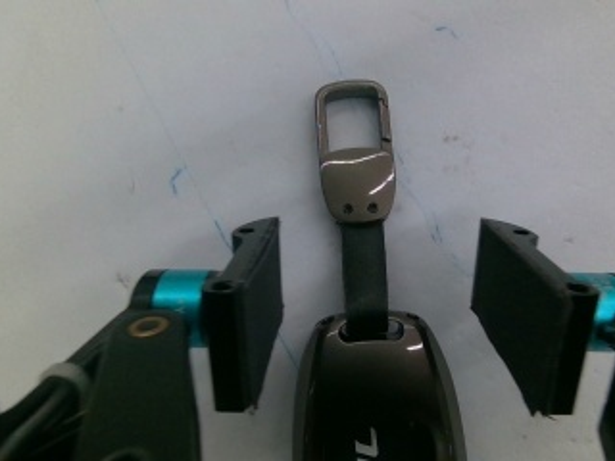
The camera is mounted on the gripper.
The z-distance from the camera to the surface at (562,154) is 11.6 centimeters.
From the lens, the metal snap clip located at (354,145) is about 12.3 centimeters away.
The estimated depth of the black strap located at (364,269) from the camera is 10.9 centimeters.
The 3D distance between the black strap located at (364,269) and the metal snap clip located at (354,145) comes to 3.9 centimeters.
The surface at (266,179) lies at a distance from the surface at (562,154) of about 8.7 centimeters.
Measured from the camera, the glossy dark key fob located at (377,404) is 9.5 centimeters away.
